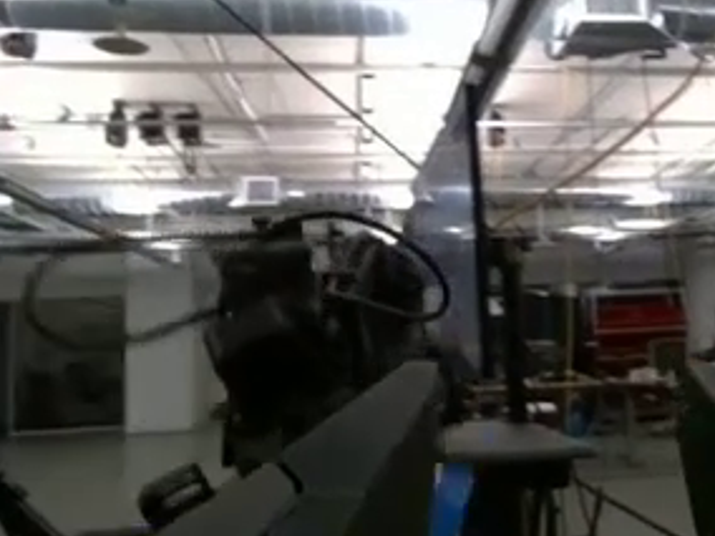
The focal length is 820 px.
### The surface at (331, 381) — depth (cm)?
49

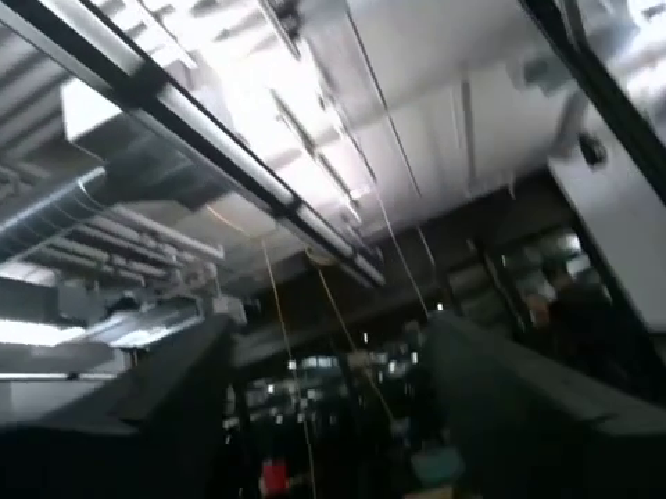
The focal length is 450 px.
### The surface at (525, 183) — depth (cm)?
442

